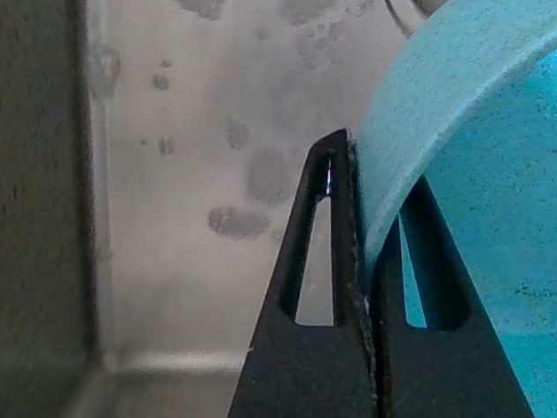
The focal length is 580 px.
1. point (345, 67) or point (27, 49) nearer to camera
Answer in a sentence.
Measured from the camera, the closer of point (345, 67) and point (27, 49) is point (27, 49).
2. Give me the depth of point (137, 282). Use metres. Answer in a sentence.
In camera coordinates, point (137, 282) has a depth of 0.384 m.
3. Find the real distance, not the image one, between point (137, 282) and point (27, 49). Use metres. Answer in a sentence.
Going straight from point (137, 282) to point (27, 49) covers 0.167 m.
4. how far is point (199, 76) from point (107, 137) in real life
Use metres. Answer in a sentence.
Point (107, 137) and point (199, 76) are 0.068 m apart.
5. Estimate how far point (307, 11) lies from point (345, 67) in the physical scene. Use metres. Answer in a sentence.
The vector from point (345, 67) to point (307, 11) has a length of 0.043 m.
6. Depth estimate for point (307, 11), please. Use metres. Answer in a sentence.
The estimated depth of point (307, 11) from the camera is 0.354 m.
